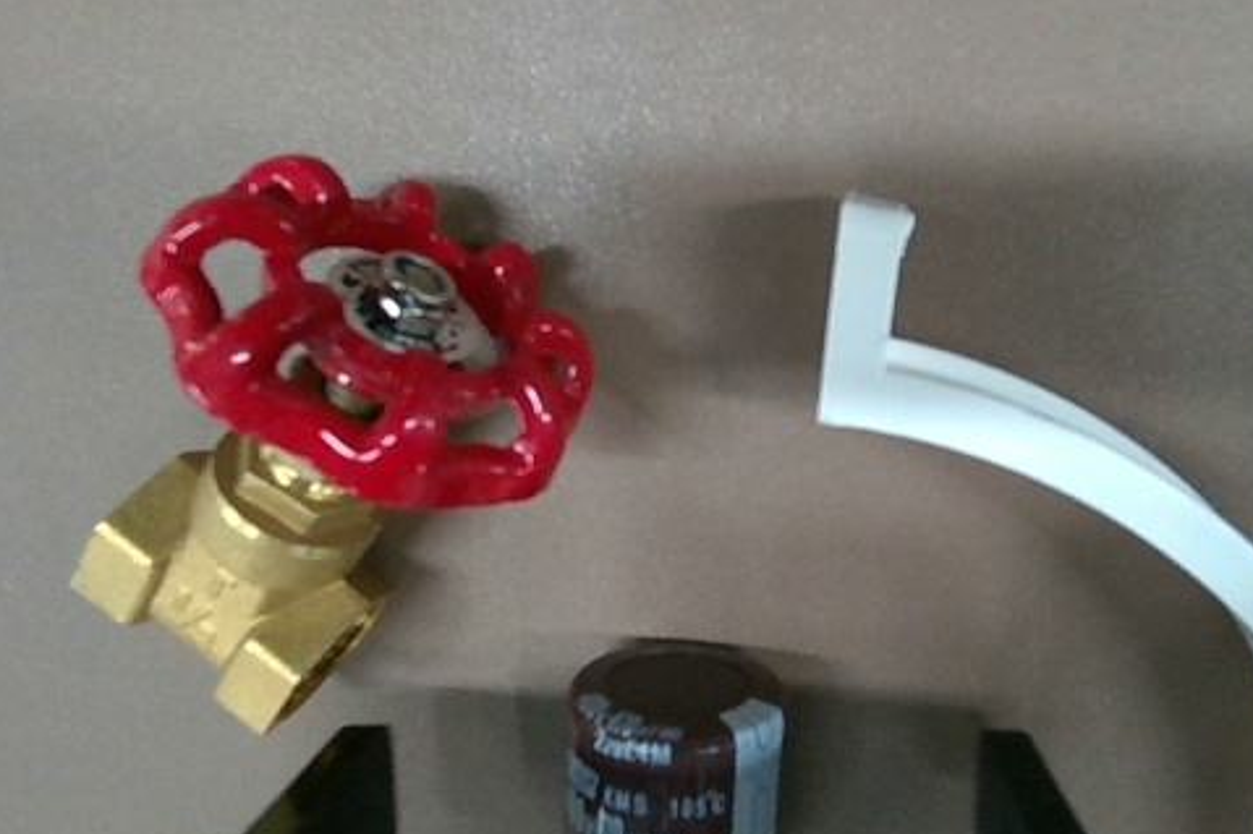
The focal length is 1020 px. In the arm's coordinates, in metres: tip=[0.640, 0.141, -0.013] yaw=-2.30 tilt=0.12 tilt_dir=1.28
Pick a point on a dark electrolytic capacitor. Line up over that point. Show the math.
Dark electrolytic capacitor: at (670, 824)
Spot straight below the gripper: (685, 786)
Error right in the image ≈ 0.005 m
Error up in the image ≈ 0.015 m, after correcting for the viewing angle (in raw pixels, the point is below the landing spot)
Image right, in the arm's axes = (cos(yaw), sin(yaw)) = (cos(-2.30), sin(-2.30)) = (-0.666, -0.746)
Image up, in the arm's axes = (-sin(yaw), cos(yaw)) = (0.746, -0.666)
Move = error right * image right + error up * image up = 0.005 * (-0.666, -0.746) + 0.015 * (0.746, -0.666) = (0.008, -0.014) m
New position = tip + move = (0.640, 0.141) + (0.008, -0.014) = (0.648, 0.127) m
Length of the move = sqrt(0.008^2 + (-0.014)^2) = 0.016 m
Lined up already (within 0.02 m)? 0.016 < 0.02, so yes
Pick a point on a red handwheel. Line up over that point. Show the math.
Red handwheel: at (362, 328)
Spot straight below the gripper: (685, 786)
Error right in the image ≈ -0.026 m
Error up in the image ≈ 0.077 m
Image right, in the arm's axes = (cos(yaw), sin(yaw)) = (cos(-2.30), sin(-2.30)) = (-0.666, -0.746)
Image up, in the arm's axes = (-sin(yaw), cos(yaw)) = (0.746, -0.666)
Move = error right * image right + error up * image up = -0.026 * (-0.666, -0.746) + 0.077 * (0.746, -0.666) = (0.075, -0.032) m
New position = tip + move = (0.640, 0.141) + (0.075, -0.032) = (0.715, 0.109) m
Length of the move = sqrt(0.075^2 + (-0.032)^2) = 0.082 m
Lined up already (within 0.02 m)? 0.082 >= 0.02, so no
